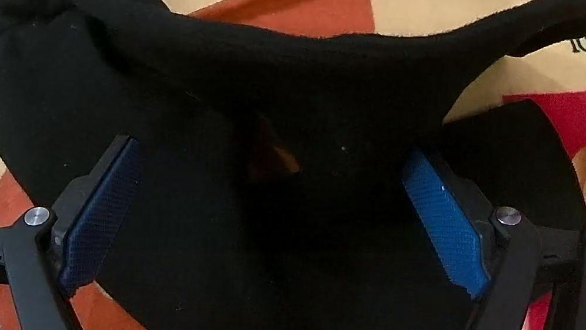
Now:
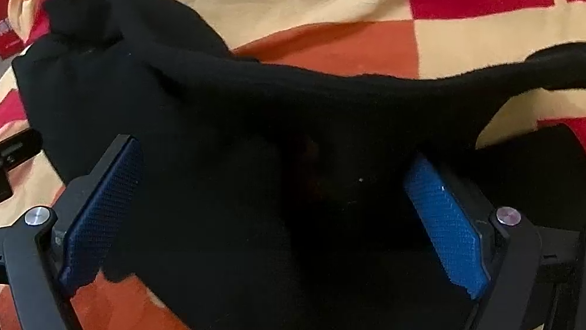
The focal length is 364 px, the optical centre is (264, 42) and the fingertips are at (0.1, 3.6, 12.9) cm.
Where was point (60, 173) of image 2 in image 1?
[11, 165]
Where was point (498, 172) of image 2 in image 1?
[467, 150]
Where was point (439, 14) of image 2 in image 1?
out of view
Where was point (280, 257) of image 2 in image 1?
[239, 243]
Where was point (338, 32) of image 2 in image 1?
[288, 0]
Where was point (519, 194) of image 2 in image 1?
[492, 174]
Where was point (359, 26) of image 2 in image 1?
out of view
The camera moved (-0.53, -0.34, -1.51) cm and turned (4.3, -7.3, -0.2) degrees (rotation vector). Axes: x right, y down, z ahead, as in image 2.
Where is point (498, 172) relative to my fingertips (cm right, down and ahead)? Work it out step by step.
Match in image 1: (467, 150)
Lens distortion: too large to triangulate
Depth ≈ 15.5 cm
Right of the camera ≈ 12.4 cm
Down from the camera ≈ 6.9 cm
Offset = (right, down, depth) − fingertips = (12.4, 6.9, 15.5) − (0.1, 3.6, 12.9) = (12.3, 3.3, 2.6) cm
Between the fingers? no
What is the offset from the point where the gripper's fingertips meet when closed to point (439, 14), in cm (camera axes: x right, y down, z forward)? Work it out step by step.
Match in image 1: out of view, so can't triangulate
Depth ≈ 25.5 cm
Right of the camera ≈ 13.3 cm
Down from the camera ≈ -2.2 cm
Offset = (right, down, depth) − fingertips = (13.3, -2.2, 25.5) − (0.1, 3.6, 12.9) = (13.2, -5.8, 12.6) cm
Between the fingers? no
